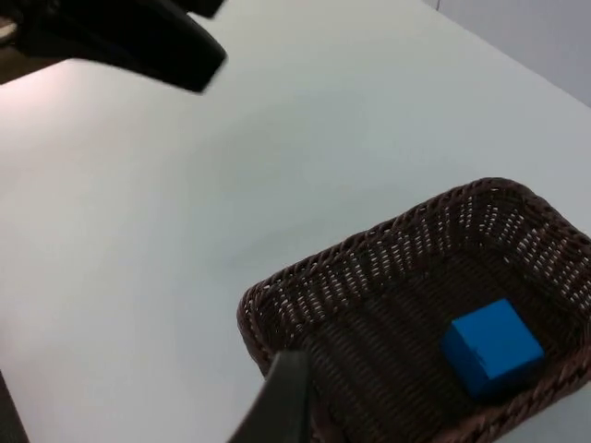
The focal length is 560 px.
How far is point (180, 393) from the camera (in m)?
0.47
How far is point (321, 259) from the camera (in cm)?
47.9
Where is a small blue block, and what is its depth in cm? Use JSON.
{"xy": [491, 350], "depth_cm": 42.6}
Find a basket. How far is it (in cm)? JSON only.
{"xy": [367, 305], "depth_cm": 51.5}
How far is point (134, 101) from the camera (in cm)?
71.3
